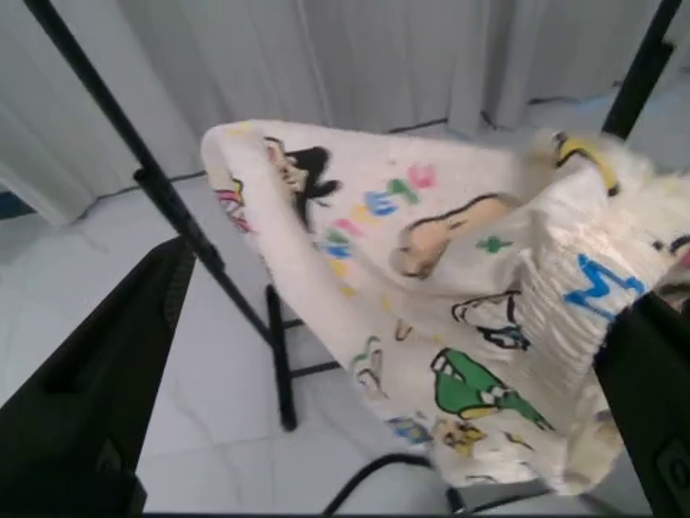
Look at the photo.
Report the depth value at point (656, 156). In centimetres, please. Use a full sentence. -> Point (656, 156) has a depth from the camera of 143.5 centimetres.
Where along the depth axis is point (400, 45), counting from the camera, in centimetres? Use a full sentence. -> Point (400, 45) sits 131.7 centimetres from the camera.
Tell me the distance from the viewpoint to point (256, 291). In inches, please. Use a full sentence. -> From the viewpoint of this photo, point (256, 291) is 53.8 inches away.
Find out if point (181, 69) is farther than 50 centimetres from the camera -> Yep
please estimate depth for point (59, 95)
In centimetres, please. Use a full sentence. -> Along the camera's viewing axis, point (59, 95) is 123.8 centimetres out.
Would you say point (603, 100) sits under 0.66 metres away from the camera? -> Nope
